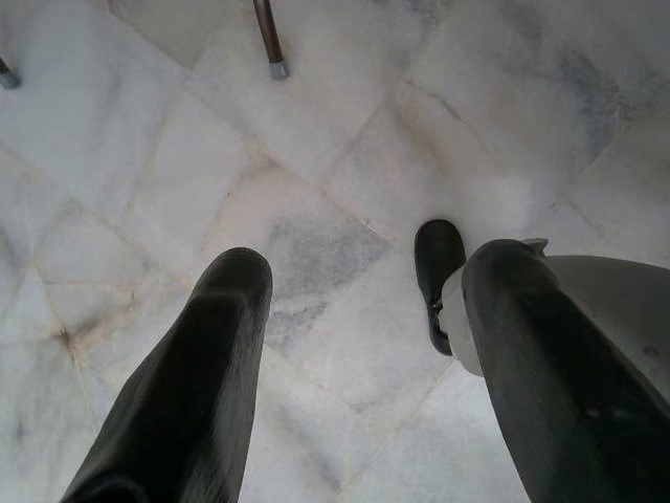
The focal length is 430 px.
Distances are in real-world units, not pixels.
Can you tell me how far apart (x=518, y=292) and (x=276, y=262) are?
1.890 ft

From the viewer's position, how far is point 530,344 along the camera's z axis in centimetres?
7.0

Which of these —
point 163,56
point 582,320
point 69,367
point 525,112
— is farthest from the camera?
point 69,367

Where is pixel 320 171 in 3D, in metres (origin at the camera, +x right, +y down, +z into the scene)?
(-0.027, -0.116, 0.619)

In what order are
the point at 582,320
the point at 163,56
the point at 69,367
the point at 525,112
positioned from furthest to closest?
the point at 69,367
the point at 163,56
the point at 525,112
the point at 582,320

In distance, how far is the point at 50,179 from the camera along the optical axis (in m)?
0.68

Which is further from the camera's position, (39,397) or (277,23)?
(39,397)

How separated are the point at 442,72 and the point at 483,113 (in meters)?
0.08

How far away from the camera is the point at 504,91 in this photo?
1.923 ft

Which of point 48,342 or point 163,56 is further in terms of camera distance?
point 48,342

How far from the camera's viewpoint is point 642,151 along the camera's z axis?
1.877ft

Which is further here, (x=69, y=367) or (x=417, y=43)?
(x=69, y=367)

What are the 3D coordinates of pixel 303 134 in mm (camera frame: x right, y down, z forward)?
(-53, -169, 618)

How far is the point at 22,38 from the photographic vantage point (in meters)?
0.67

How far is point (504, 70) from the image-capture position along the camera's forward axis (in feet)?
1.92

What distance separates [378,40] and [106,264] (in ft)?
1.78

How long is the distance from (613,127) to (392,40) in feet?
1.07

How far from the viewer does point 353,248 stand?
2.049 feet

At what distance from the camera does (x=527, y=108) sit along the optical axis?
584 mm

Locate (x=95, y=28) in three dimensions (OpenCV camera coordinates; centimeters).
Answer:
(-37.9, -34.6, 65.7)

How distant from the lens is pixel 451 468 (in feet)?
2.08

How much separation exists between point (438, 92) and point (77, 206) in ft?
1.92

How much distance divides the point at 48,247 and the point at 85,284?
0.287 feet
